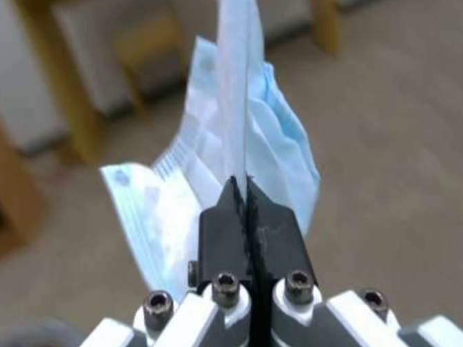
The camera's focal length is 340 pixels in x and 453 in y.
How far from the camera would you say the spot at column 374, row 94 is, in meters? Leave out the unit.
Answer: 1.364
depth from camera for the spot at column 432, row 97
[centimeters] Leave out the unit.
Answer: 121.2
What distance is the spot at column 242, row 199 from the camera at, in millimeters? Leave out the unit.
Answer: 130
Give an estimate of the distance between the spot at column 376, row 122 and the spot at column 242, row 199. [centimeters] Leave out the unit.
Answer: 123.0
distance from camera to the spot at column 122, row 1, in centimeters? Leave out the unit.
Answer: 193.4
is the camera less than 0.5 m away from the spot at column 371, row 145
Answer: no
